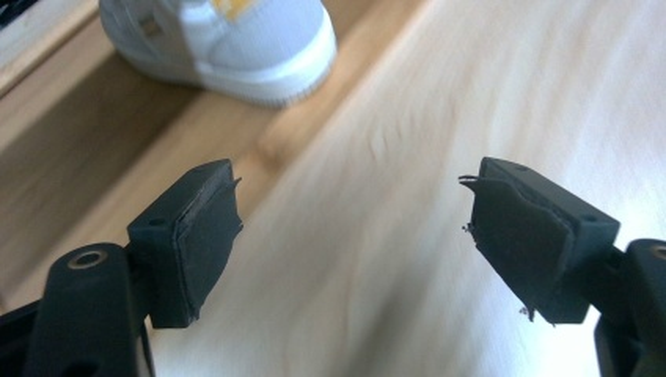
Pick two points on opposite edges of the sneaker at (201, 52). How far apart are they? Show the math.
Real size: about 12.1 cm
Opposite edges: (120, 52), (335, 52)
Size in pixels = 335 - 120 = 215 px
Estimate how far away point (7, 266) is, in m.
0.17
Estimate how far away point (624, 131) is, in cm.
15.6
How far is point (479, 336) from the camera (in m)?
0.13
